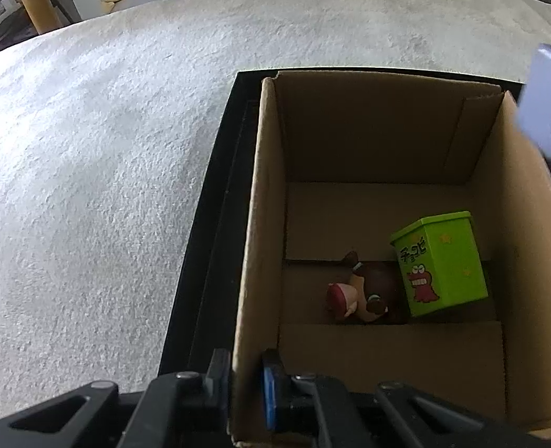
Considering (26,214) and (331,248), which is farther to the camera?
(26,214)

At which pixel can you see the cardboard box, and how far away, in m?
(531, 240), 0.177 m

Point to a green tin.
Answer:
[444, 263]

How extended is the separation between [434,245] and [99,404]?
0.562 ft

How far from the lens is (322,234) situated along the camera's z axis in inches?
9.99

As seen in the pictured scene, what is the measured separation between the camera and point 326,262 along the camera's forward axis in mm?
242

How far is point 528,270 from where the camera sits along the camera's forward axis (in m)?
0.178

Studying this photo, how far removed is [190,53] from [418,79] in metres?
0.354

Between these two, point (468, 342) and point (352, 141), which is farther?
point (352, 141)

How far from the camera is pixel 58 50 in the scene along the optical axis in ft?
1.926

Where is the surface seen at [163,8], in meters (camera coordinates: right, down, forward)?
(-0.193, -0.395, 0.609)

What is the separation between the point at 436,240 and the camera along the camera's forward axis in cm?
19.1

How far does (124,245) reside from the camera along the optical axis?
0.282 m

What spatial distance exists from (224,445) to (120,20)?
70.3cm

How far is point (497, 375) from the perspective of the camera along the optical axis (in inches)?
7.50

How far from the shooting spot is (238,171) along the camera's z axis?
0.982ft

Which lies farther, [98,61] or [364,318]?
[98,61]

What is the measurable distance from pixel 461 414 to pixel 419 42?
0.477 meters

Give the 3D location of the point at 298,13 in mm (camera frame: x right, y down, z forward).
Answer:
(37, -309, 515)
